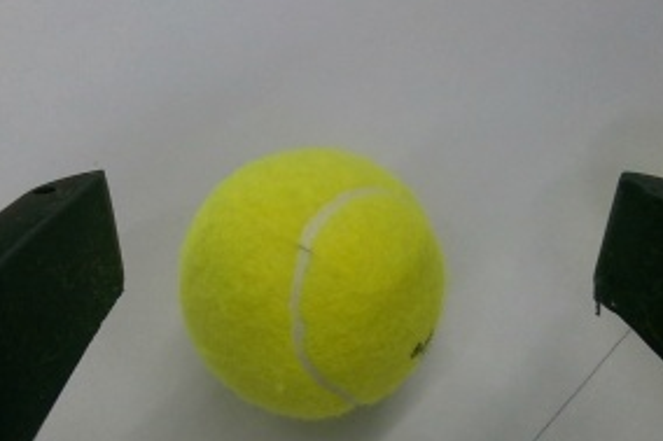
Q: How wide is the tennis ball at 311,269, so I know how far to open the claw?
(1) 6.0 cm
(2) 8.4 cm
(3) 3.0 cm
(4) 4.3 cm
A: (1) 6.0 cm
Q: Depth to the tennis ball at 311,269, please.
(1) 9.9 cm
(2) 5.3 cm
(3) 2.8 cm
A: (1) 9.9 cm
